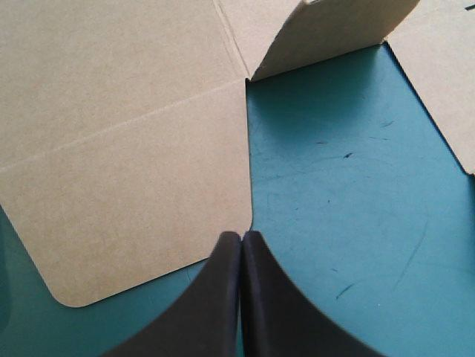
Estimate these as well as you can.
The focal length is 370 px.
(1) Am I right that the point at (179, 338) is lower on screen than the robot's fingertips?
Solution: yes
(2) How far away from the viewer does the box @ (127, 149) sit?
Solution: 9.1 inches
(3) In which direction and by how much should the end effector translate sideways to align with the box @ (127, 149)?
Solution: left 2.8 inches
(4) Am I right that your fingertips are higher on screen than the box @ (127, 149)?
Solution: no
